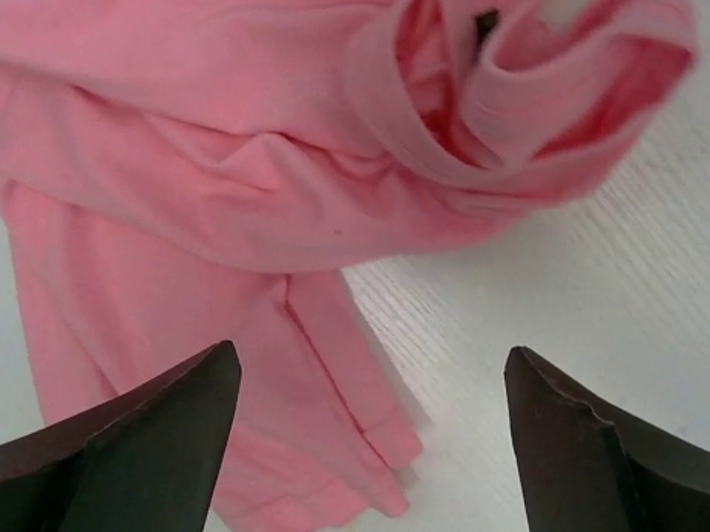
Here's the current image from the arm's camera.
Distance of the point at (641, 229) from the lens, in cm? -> The depth is 24.1 centimetres.
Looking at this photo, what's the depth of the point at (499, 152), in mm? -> That's 230 millimetres.
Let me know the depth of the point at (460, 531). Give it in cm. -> It's about 28.4 centimetres away.
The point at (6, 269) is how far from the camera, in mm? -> Somewhere near 315 millimetres.
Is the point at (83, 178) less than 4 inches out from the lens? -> No
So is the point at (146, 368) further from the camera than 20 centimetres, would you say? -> Yes
